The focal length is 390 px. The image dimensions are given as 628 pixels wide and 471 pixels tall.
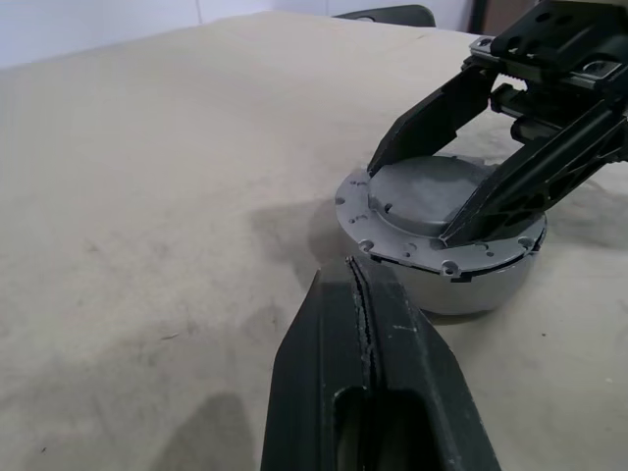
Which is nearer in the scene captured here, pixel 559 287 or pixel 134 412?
pixel 134 412

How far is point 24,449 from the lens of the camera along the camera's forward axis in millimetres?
126

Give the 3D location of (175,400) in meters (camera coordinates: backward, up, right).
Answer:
(-0.140, -0.060, -0.051)

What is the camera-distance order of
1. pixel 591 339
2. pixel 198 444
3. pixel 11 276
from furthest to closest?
pixel 11 276 → pixel 591 339 → pixel 198 444

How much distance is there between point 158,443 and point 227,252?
97 mm

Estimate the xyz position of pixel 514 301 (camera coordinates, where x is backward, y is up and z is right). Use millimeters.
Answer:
(-173, -29, 89)

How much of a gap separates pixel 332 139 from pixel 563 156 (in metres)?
0.188

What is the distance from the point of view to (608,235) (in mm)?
207

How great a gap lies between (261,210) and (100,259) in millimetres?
89

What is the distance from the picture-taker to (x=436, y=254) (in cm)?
14.9

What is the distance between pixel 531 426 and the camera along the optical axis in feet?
0.420

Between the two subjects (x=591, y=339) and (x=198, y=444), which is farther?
(x=591, y=339)

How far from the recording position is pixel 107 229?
217mm

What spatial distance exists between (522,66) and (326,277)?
0.449 ft

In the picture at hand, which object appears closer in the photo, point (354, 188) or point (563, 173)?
point (563, 173)

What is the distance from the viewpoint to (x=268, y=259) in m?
0.200

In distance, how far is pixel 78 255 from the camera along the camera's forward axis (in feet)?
0.657

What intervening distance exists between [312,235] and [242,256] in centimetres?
3.9

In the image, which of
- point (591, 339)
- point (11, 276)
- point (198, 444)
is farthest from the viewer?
point (11, 276)

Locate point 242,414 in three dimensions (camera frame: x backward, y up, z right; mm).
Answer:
(-135, -63, -25)

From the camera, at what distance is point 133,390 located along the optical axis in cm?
14.3

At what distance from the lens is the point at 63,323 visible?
0.166 metres

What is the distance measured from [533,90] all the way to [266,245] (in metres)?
0.146
